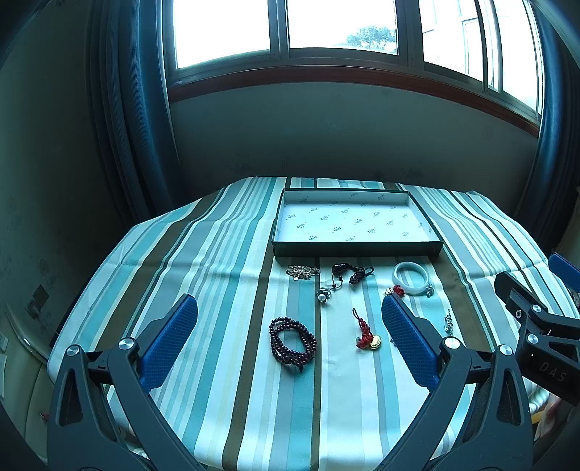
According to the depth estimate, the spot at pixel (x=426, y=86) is 623 mm from the camera.
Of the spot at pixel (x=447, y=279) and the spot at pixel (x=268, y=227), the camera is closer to the spot at pixel (x=447, y=279).
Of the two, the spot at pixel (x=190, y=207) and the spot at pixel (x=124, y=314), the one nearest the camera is the spot at pixel (x=124, y=314).
